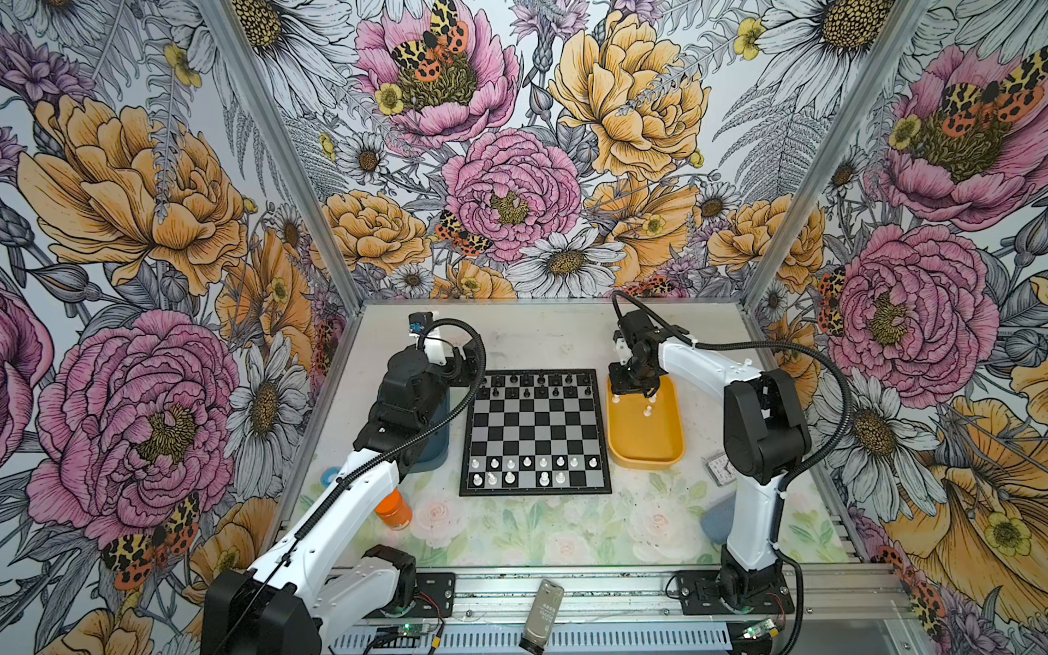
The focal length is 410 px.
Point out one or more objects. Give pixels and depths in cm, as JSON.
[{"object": "grey blue sponge", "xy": [718, 520], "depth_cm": 83.4}, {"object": "black and white chessboard", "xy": [546, 435], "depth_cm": 93.9}]
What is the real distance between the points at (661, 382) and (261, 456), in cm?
84.5
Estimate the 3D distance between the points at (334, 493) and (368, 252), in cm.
80.8
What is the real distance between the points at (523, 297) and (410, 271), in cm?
34.1
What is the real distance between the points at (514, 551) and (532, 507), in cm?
8.9
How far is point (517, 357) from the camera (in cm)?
110.9
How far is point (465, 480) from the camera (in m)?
0.874
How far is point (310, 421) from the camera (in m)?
1.043
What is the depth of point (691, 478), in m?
0.897
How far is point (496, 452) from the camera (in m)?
0.917
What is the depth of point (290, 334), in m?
0.955
